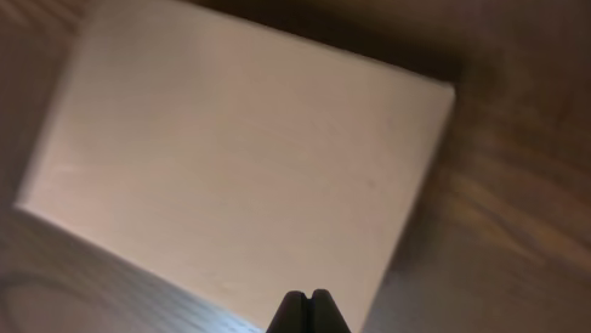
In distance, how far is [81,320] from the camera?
0.319m

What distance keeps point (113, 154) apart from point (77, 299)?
18.7cm

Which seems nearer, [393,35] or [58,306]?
[393,35]

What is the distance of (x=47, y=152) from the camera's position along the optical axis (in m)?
0.212

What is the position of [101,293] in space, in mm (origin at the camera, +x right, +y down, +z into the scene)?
(-157, 102, 317)

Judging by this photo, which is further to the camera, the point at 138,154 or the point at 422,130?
the point at 138,154

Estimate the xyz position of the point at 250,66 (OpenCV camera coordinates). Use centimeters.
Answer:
(-2.1, -4.8, 18.9)

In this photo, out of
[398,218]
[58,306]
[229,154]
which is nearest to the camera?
[398,218]

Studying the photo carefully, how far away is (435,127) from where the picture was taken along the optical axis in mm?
168

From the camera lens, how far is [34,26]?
34.9 cm

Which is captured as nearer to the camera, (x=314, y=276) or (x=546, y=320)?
(x=314, y=276)

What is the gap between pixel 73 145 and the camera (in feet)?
0.685

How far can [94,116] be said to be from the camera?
20.7 cm

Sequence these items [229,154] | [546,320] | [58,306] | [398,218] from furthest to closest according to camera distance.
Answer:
[58,306], [546,320], [229,154], [398,218]

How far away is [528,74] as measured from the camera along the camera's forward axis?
251 millimetres

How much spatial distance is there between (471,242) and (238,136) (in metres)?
0.169

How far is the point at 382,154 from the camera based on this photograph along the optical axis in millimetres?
171

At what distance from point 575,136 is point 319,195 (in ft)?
0.593

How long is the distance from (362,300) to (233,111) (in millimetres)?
104

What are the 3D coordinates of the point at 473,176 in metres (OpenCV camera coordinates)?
(0.117, 0.007, 0.255)

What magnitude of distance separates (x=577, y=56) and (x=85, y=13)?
37.2 centimetres

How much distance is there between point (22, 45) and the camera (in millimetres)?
351

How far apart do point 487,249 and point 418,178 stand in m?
0.121
